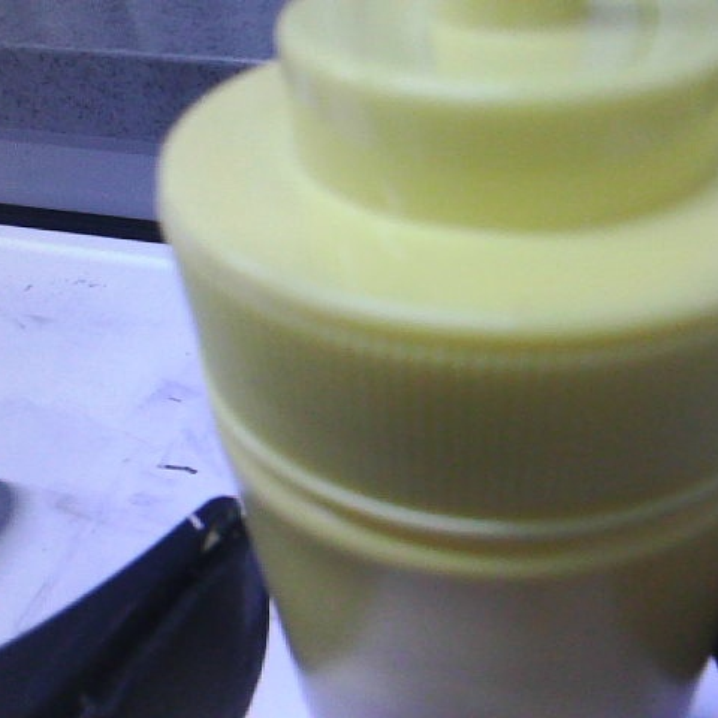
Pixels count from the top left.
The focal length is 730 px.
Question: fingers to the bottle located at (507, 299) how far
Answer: The distance from the fingertips to the bottle located at (507, 299) is 6.5 cm.

